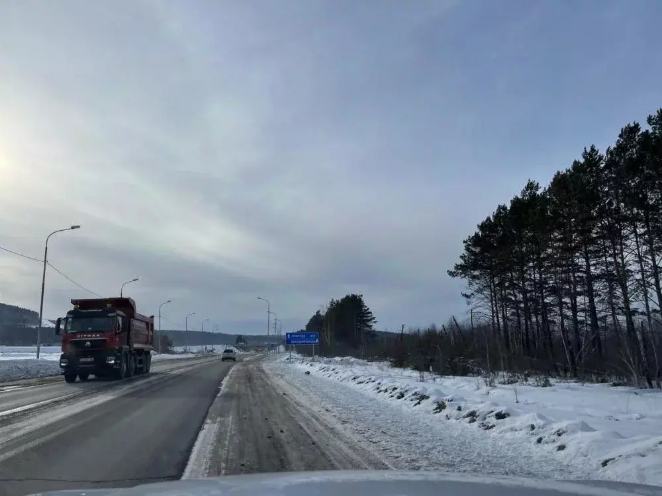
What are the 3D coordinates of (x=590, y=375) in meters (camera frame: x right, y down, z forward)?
(11.12, 5.45, 21.53)

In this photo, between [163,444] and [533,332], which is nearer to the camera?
[163,444]

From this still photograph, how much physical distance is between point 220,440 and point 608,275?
79.5 feet

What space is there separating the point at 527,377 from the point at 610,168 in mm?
11961

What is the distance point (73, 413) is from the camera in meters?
12.9

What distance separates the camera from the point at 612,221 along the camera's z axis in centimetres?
2648

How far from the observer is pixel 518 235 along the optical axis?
36656 millimetres

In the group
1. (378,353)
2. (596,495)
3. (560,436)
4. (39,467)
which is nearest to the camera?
(596,495)

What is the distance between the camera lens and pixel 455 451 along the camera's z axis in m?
8.16

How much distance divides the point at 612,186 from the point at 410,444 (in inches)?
875

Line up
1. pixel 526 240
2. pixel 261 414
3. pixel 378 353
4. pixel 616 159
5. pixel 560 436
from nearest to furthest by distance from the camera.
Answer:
pixel 560 436 < pixel 261 414 < pixel 616 159 < pixel 526 240 < pixel 378 353

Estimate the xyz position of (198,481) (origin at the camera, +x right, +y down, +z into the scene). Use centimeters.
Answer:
(-132, 232, 501)

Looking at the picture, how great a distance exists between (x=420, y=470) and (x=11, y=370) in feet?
108

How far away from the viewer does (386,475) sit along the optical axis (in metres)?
5.30

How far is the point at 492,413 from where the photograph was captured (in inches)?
425

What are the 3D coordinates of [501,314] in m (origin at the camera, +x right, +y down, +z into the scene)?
(14.31, 5.58, 42.22)

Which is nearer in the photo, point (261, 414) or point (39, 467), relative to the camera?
point (39, 467)

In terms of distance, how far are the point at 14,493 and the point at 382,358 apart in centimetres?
3835

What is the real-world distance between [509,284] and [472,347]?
44.0 ft

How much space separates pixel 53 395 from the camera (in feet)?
57.3

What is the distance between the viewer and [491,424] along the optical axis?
10188 millimetres

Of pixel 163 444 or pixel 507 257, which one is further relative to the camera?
pixel 507 257

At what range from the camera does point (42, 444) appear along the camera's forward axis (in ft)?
28.7
